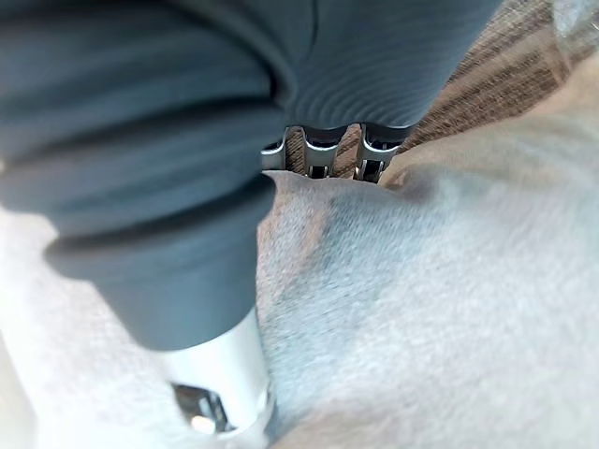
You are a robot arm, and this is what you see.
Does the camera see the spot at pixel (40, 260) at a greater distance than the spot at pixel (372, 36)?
Yes
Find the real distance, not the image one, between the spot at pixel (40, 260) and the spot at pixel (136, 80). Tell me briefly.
About 12.6 cm.
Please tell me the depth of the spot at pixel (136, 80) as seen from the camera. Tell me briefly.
Around 4.2 cm.
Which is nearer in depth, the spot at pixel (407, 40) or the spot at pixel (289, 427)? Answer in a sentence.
The spot at pixel (407, 40) is closer.
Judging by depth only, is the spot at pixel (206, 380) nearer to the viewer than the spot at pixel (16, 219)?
Yes
